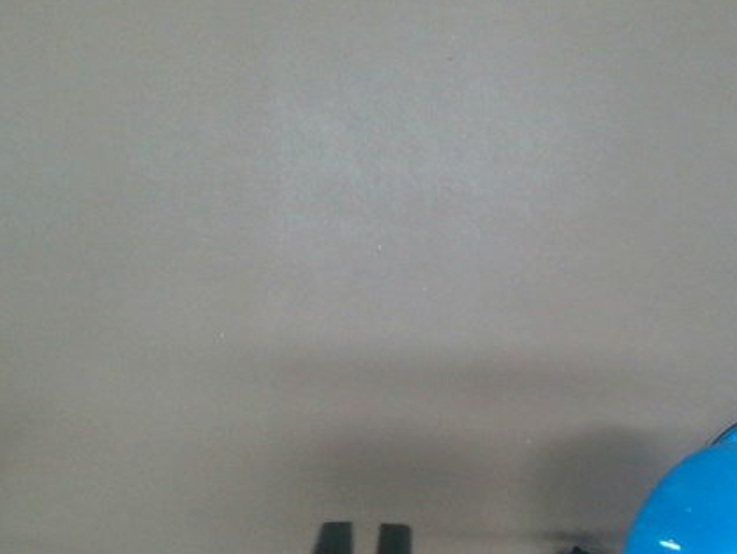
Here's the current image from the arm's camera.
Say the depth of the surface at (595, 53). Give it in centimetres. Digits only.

53.0

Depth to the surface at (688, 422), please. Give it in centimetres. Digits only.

53.8

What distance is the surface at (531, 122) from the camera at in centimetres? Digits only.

53.6

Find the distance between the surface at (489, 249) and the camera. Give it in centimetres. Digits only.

54.3

